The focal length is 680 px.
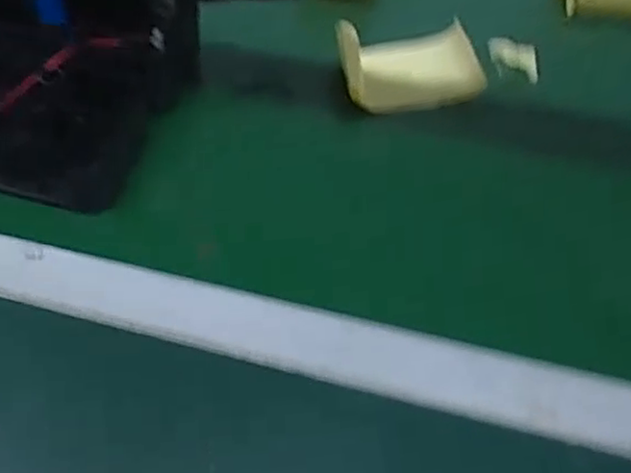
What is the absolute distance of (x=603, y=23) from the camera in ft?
2.155

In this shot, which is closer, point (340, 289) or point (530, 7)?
point (340, 289)

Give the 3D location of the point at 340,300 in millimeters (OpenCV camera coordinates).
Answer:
(18, 49, 520)

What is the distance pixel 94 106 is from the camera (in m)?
0.440

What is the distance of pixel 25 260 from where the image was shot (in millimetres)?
399

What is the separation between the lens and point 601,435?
373 mm

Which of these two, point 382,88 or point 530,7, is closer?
point 382,88

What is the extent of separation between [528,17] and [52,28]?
0.443 metres

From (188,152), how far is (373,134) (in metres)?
0.149

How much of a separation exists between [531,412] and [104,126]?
0.310 meters

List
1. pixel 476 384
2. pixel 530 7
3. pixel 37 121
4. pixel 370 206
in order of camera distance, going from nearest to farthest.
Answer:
1. pixel 476 384
2. pixel 37 121
3. pixel 370 206
4. pixel 530 7

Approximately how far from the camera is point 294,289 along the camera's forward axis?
533 millimetres

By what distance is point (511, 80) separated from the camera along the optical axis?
1.880ft

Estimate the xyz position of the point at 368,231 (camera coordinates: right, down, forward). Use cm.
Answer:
(3.7, -0.3, 51.8)

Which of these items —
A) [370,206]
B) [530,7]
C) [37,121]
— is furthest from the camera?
[530,7]

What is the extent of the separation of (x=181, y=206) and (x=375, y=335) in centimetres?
22.1

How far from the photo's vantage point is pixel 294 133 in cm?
55.0

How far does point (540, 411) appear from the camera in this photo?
37.6 cm

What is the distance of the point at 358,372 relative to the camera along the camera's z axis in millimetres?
393

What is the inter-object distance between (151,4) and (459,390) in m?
0.352

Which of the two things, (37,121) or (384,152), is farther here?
(384,152)

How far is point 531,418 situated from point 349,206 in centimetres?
21.3

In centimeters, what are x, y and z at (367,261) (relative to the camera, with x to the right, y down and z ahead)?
(3.7, 1.9, 51.5)
